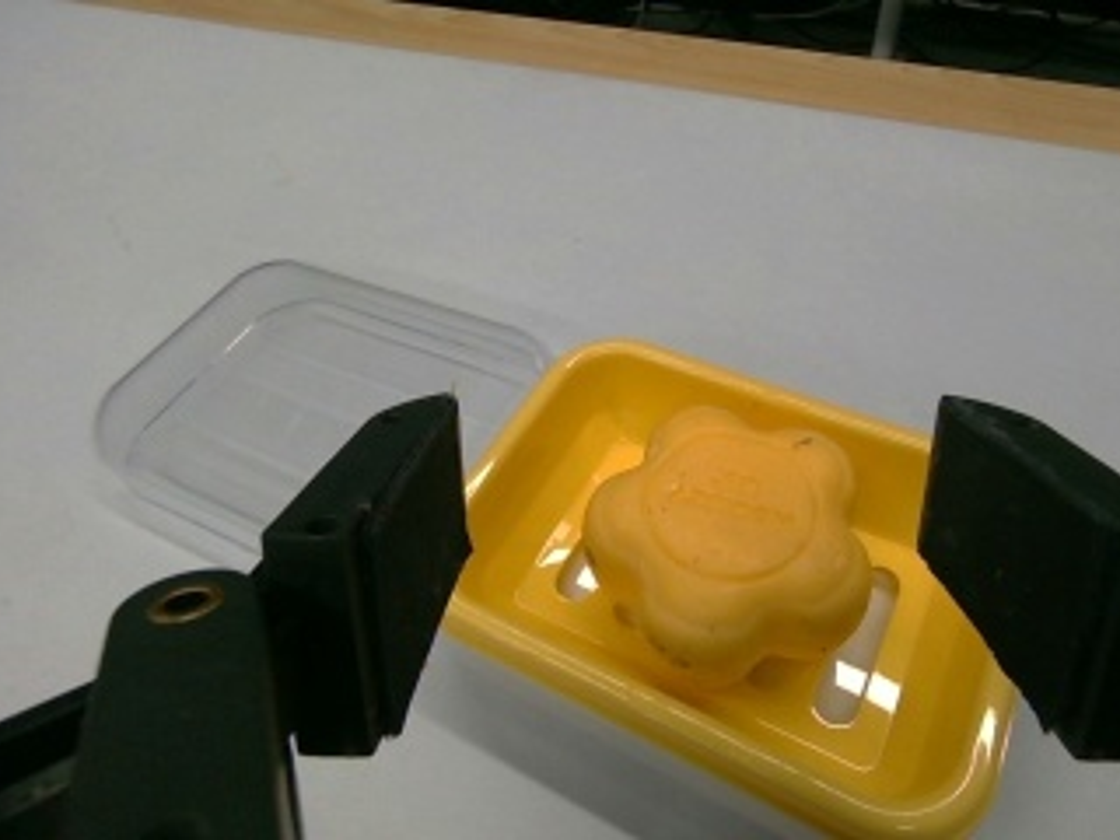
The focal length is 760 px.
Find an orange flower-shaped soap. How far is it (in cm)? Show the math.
Location: (729, 537)
Edges: (644, 636), (841, 448)
Apparent span = √((841 − 644)² + (636 − 448)²) = 272 px
True span ≈ 6.2 cm
Distance from the camera = focal length × true span / apparent span = 760 × 6.2 / 272 = 17.3 cm
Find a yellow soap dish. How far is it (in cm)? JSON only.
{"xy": [764, 698], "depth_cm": 17.5}
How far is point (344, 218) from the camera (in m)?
0.319
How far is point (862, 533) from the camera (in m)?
0.198
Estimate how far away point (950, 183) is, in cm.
30.1
